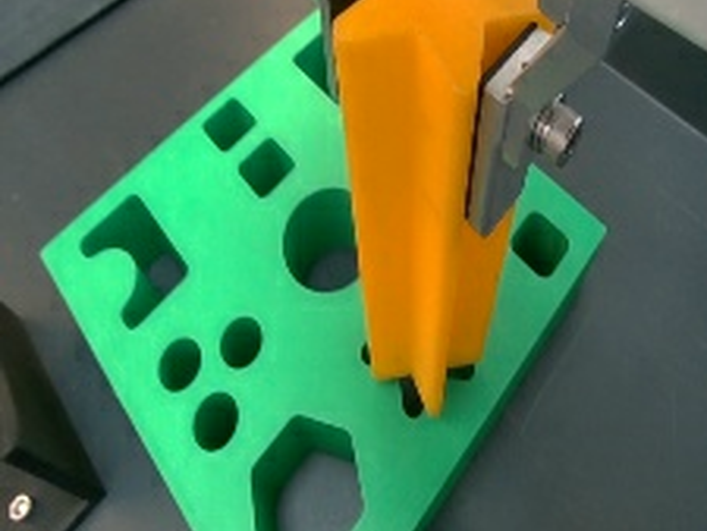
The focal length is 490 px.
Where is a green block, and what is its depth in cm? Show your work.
Position in the image: (190, 281)
Endpoints: (100, 201), (469, 452)
Apparent size = √((469 − 100)² + (452 − 201)²) = 446 px
Real size ≈ 23.8 cm
Depth = focal length × real size ÷ apparent size = 490 × 23.8 ÷ 446 = 26.1 cm
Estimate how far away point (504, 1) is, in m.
0.121
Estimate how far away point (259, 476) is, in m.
0.235
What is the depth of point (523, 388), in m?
0.291
